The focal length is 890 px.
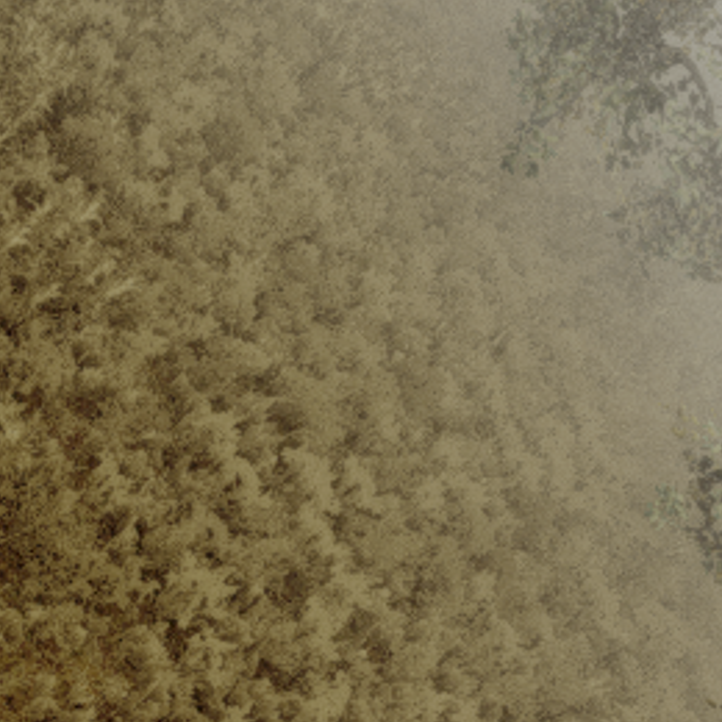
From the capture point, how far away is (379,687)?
7825 mm

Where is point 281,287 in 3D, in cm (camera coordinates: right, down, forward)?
(-96, -80, 1035)

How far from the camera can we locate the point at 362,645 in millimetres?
8256

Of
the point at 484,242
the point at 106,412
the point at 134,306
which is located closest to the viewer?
the point at 106,412

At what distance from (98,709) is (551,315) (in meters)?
11.0

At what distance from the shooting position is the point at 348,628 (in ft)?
27.0

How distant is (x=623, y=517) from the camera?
43.4 ft

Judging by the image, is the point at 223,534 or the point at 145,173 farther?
the point at 145,173

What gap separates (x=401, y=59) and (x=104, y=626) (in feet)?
39.6

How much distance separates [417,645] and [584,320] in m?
9.42

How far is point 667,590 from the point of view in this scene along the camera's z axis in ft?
44.4

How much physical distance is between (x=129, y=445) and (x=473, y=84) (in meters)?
12.8

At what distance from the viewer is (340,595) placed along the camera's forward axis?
7872 millimetres

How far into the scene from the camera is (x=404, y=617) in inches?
332

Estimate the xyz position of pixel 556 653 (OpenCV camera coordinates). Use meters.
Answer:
(2.07, 3.24, 9.99)

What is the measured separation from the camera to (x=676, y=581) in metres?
13.3

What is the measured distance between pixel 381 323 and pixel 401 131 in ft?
16.0

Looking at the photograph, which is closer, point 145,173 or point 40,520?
point 40,520

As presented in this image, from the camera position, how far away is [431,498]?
9.45 metres

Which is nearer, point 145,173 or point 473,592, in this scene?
point 145,173

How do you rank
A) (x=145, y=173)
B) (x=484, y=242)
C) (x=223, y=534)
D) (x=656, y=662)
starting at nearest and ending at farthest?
(x=223, y=534), (x=145, y=173), (x=656, y=662), (x=484, y=242)

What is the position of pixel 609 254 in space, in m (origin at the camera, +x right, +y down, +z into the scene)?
(4.69, -1.96, 19.46)

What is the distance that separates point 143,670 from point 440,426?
20.6 ft
